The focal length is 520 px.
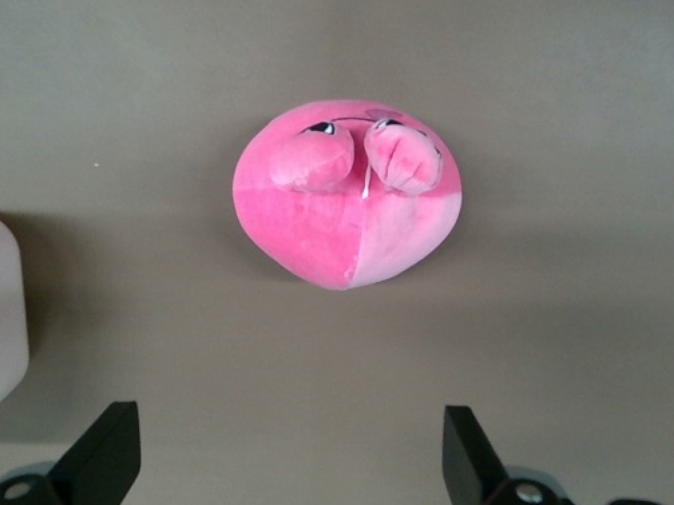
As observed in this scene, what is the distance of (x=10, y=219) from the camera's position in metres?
0.51

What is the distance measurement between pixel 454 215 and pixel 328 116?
13.3cm

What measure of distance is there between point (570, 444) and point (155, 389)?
445 millimetres

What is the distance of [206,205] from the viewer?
0.50 m

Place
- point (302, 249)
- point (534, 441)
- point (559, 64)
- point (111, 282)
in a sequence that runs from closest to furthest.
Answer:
1. point (302, 249)
2. point (559, 64)
3. point (111, 282)
4. point (534, 441)

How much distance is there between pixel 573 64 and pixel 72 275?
527 mm

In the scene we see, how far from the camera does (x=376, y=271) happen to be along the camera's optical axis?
1.309ft

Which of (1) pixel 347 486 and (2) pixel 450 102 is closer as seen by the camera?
(2) pixel 450 102

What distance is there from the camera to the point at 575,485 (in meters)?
0.57

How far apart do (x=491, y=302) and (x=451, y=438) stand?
1.291 feet

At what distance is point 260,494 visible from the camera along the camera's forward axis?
579 mm

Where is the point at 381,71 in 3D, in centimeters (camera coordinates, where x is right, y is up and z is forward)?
(4.1, 16.8, 47.2)

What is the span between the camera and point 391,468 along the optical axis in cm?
56.9

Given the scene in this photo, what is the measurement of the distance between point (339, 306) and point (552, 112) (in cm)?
27.7

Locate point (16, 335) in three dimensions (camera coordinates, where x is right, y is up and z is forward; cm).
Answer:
(-31.2, -8.1, 50.0)

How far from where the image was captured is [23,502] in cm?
10.5

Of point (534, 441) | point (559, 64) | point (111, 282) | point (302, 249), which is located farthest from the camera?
point (534, 441)

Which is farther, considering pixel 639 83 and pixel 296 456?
pixel 296 456

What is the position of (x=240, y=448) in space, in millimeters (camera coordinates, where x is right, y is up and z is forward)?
(-105, -211, 566)

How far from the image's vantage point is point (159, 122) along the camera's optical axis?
0.48m

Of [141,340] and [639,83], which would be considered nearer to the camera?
[639,83]

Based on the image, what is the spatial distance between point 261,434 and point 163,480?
0.409ft

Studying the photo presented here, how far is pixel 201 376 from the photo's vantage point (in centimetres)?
54.7
